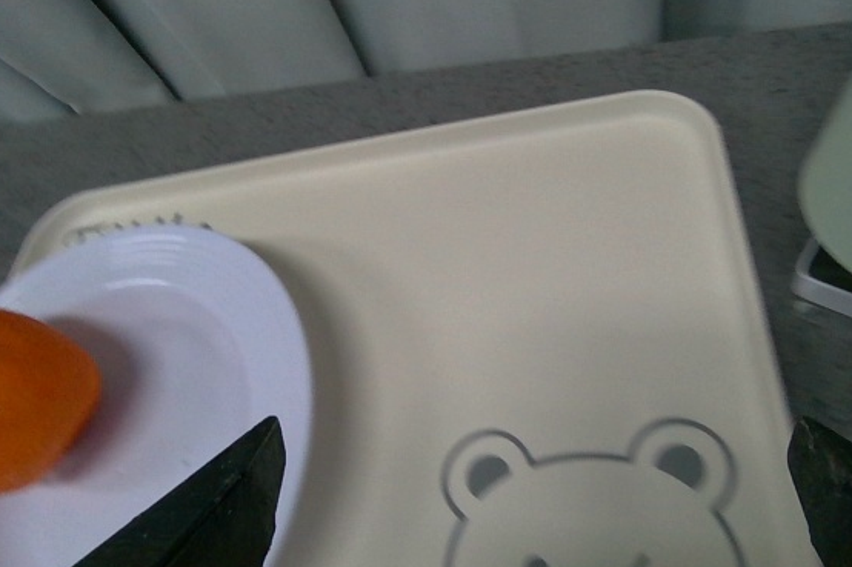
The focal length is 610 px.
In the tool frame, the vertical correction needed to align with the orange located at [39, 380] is 7.8 cm down.
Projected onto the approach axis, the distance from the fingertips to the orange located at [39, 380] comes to 11.3 cm.
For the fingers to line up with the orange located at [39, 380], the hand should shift 17.8 cm to the left.
